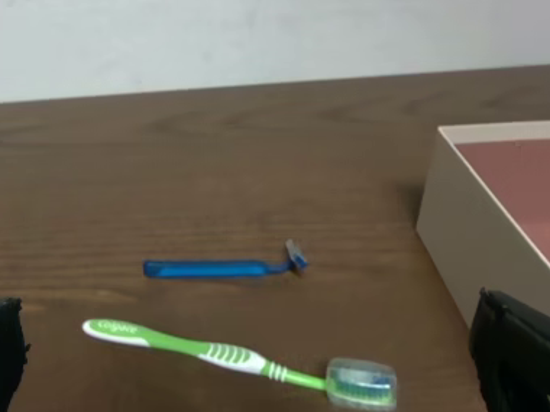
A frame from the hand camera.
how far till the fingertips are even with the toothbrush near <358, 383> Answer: 97mm
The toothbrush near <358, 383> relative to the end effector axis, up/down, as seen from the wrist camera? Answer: 146mm down
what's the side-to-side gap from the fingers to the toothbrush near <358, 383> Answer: 64mm right
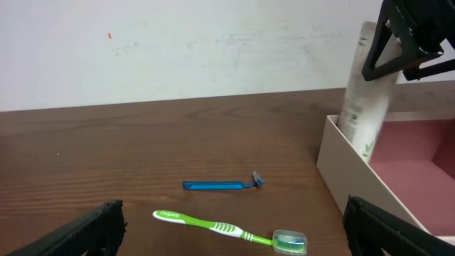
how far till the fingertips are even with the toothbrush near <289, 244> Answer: 95mm
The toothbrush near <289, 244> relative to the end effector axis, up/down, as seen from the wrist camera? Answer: 147mm down
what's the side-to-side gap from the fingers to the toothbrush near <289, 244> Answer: 65mm right
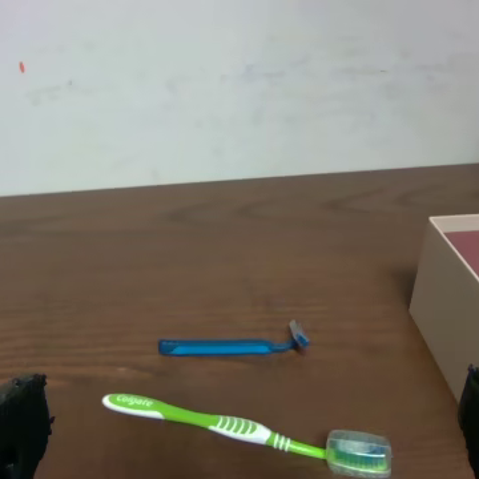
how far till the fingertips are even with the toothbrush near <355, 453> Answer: 97mm
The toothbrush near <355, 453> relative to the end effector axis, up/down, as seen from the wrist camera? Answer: 146mm down
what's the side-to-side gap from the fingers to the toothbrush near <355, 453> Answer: 64mm right
